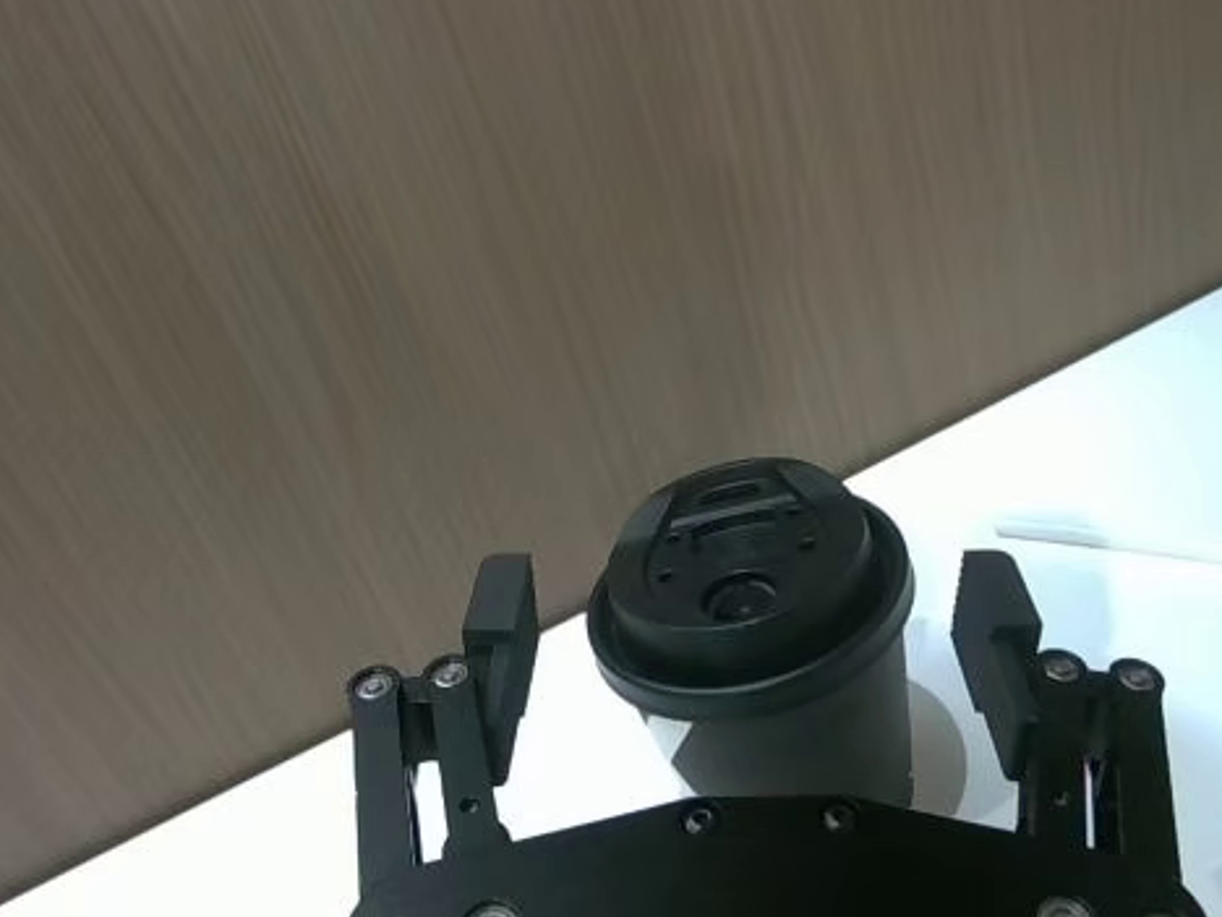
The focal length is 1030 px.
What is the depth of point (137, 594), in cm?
37.2
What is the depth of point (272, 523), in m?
0.387
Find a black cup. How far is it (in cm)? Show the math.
Location: (750, 602)
Edge pixels: (588, 628), (899, 632)
Size in pixels = sqrt((899 - 588)^2 + (632 - 628)^2) = 311 px
Real size: about 8.0 cm
Depth = focal length * real size / size in pixels = 1030 * 8.0 / 311 = 26.5 cm
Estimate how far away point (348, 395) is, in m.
0.385
